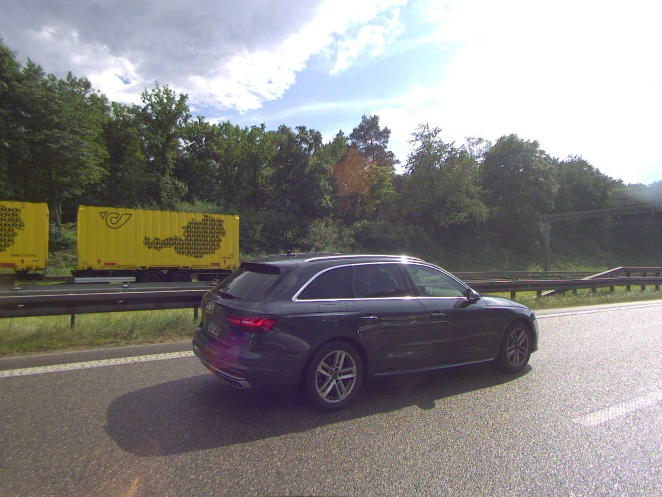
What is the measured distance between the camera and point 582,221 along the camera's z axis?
70.5m

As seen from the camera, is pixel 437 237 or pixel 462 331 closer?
pixel 462 331

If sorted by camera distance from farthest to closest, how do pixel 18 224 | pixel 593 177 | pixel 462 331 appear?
pixel 593 177, pixel 18 224, pixel 462 331

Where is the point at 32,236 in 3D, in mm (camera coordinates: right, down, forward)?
(-12477, -483, 16373)

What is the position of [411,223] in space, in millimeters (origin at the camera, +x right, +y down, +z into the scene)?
(9157, -2745, 47551)

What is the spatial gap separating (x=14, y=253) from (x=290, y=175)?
26.5 metres

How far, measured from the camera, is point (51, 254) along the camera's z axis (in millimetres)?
16671

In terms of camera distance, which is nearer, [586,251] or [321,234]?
[321,234]

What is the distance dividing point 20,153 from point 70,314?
2428 cm

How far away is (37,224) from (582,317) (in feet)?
64.0

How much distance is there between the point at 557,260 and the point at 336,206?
108 feet

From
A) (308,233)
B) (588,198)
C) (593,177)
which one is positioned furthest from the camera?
(593,177)

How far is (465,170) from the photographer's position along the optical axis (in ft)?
157

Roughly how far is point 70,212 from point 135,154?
36.0m

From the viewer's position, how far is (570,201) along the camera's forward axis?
6520cm

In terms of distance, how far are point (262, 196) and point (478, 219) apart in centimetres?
2888

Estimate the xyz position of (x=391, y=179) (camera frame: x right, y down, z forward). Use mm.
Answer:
(7593, -8435, 52550)

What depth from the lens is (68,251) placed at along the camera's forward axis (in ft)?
55.9

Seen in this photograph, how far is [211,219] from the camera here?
2067 centimetres

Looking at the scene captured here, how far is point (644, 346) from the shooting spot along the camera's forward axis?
23.2 ft

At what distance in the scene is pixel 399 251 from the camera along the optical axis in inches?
1762

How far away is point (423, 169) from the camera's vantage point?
45959 millimetres

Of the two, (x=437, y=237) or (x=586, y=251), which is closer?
(x=437, y=237)
